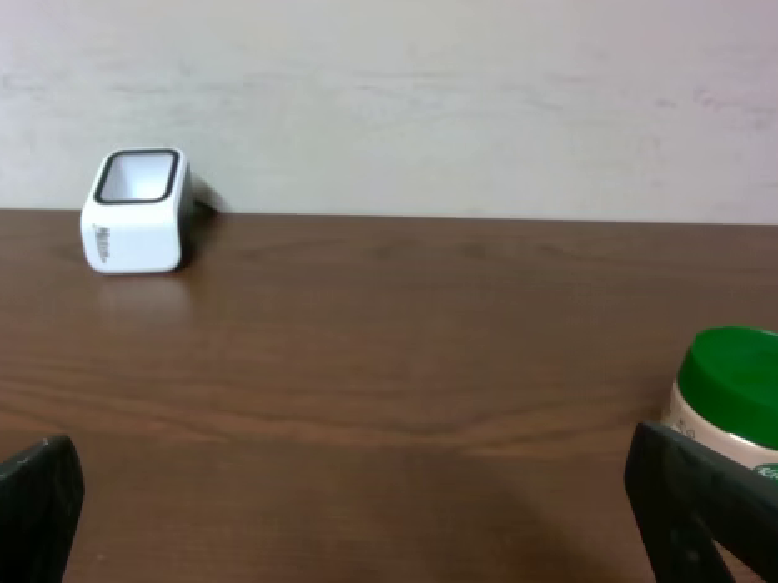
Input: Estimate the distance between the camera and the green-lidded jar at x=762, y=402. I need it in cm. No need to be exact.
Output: The green-lidded jar at x=762, y=402 sits about 23 cm away.
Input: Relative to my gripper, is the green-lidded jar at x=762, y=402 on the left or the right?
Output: Right for the green-lidded jar at x=762, y=402.
